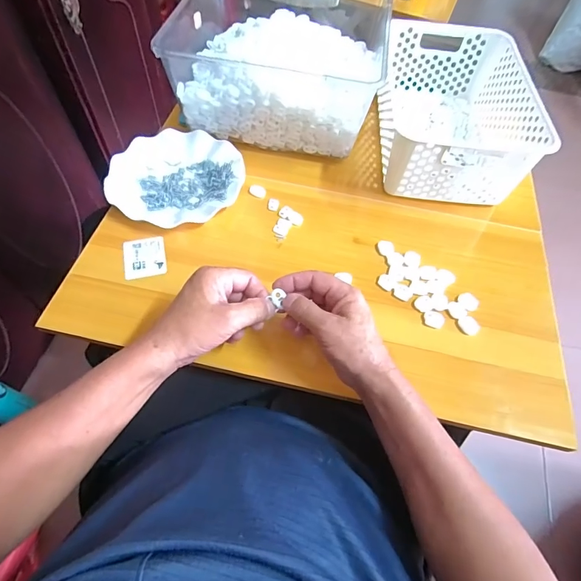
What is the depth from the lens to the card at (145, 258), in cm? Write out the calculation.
Edge pixels: (123, 261), (165, 255)
Real span across the view ~ 5.4 cm
Apparent span = sqrt((165 - 123)**2 + (261 - 255)**2) = 42 px
Focal length ~ 380 px
Distance from the camera = focal length * real span / apparent span = 380 * 5.4 / 42 = 48.9 cm
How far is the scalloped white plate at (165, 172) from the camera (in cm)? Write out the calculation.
Edge pixels: (104, 178), (245, 178)
Real span across the view ~ 20.0 cm
Apparent span = 245 - 104 = 141 px
Distance from the camera = focal length * real span / apparent span = 380 * 20.0 / 141 = 53.9 cm
